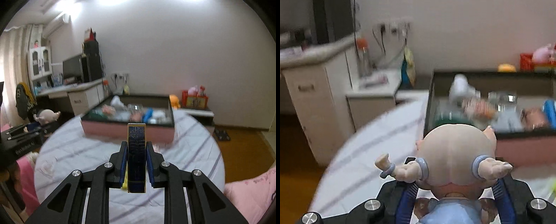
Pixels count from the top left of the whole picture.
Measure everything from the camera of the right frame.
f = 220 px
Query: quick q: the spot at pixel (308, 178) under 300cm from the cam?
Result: yep
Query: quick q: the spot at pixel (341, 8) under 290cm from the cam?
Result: yep
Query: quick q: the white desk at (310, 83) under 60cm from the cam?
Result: nope
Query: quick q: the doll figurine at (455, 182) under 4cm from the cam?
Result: nope
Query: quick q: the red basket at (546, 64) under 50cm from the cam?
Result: nope
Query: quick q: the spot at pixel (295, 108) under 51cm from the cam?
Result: nope
